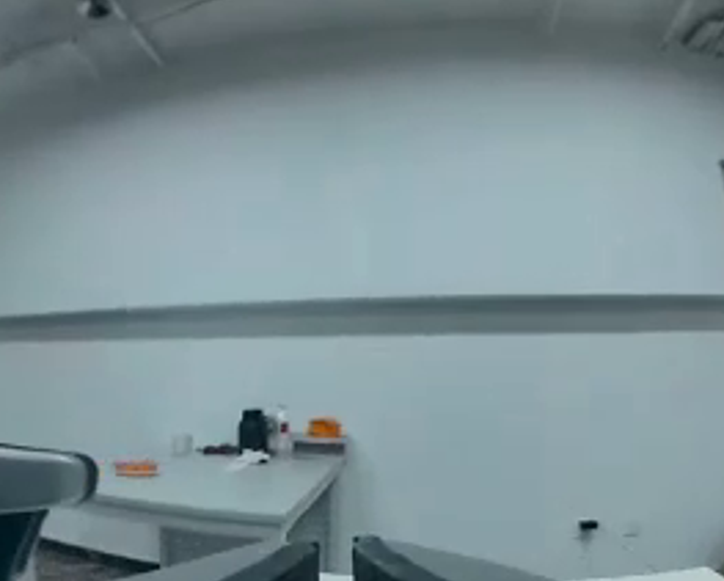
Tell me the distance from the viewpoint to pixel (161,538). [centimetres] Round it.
177 centimetres
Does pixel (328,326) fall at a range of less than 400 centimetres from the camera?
yes
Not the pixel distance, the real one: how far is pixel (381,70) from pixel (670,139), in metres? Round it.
1.59 metres
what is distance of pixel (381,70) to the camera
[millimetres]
2149 millimetres
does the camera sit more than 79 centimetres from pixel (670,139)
yes
